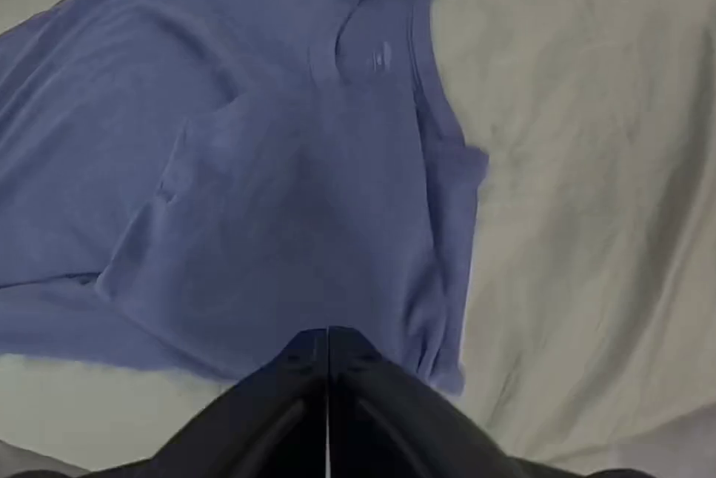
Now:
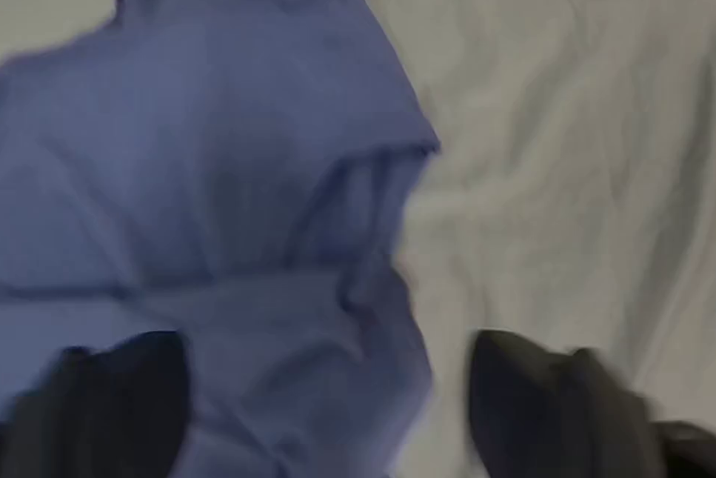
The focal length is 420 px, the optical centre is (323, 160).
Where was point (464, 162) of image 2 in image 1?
[492, 110]
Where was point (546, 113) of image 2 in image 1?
[562, 70]
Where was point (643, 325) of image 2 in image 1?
[665, 247]
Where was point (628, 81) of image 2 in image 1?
[635, 45]
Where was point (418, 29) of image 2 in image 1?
[447, 7]
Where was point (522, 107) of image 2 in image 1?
[540, 67]
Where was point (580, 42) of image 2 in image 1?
[590, 15]
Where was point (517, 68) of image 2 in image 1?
[535, 36]
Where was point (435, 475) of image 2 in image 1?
[480, 392]
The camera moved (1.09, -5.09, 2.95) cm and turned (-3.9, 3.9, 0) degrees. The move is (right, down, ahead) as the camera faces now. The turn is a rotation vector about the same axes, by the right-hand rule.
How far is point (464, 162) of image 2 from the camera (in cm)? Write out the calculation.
In image 1: (492, 110)
Lens distortion: too large to triangulate
Depth ≈ 23.1 cm
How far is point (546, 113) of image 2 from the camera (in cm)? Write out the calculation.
In image 1: (562, 70)
Lens distortion: too large to triangulate
Depth ≈ 23.4 cm
